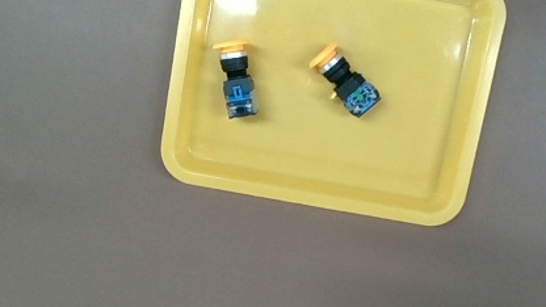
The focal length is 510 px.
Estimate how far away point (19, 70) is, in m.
0.560
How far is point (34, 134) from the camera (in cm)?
57.0
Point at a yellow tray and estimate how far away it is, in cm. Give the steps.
Position in the image: (420, 30)
Edge pixels: (175, 52), (484, 107)
Size in the image = sqrt((484 - 175)^2 + (107 - 52)^2) = 314 px
True size: about 33.2 cm
Depth = focal length * true size / size in the image = 510 * 33.2 / 314 = 53.9 cm
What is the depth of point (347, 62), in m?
0.539
